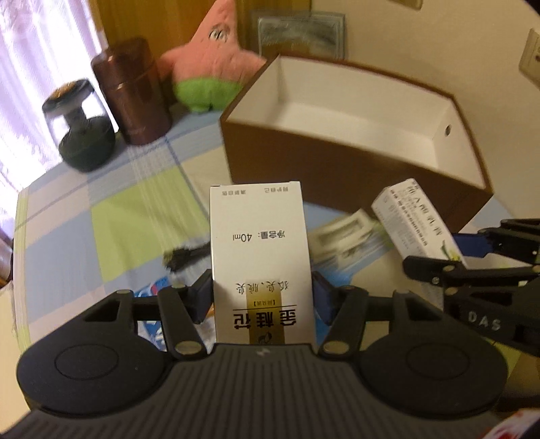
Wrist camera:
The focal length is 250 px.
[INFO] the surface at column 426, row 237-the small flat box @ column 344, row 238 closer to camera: the surface at column 426, row 237
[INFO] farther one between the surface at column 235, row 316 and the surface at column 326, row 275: the surface at column 326, row 275
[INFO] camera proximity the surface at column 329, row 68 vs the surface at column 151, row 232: the surface at column 151, row 232
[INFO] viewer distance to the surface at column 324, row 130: 43.0cm
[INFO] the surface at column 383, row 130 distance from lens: 42.8cm
